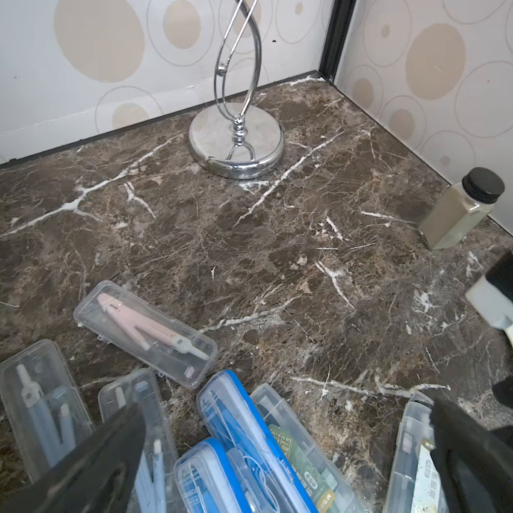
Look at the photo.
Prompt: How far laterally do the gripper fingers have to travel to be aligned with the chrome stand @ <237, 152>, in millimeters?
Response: 70 mm to the left

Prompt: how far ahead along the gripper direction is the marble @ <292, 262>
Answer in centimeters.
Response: Roughly 25.3 cm

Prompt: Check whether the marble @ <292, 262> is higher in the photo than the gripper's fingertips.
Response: Yes

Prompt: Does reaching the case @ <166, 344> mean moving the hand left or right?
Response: Left

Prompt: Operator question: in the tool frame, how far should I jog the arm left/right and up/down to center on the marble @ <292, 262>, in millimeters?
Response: 6 mm to the right, then 80 mm down

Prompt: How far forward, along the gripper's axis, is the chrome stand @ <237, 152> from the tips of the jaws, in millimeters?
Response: Roughly 366 mm

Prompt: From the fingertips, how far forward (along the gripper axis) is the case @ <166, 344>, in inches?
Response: Roughly 5.8 in

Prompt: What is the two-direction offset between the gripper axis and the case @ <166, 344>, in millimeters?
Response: 116 mm to the left, then 108 mm down

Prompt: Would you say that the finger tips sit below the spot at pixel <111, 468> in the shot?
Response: No

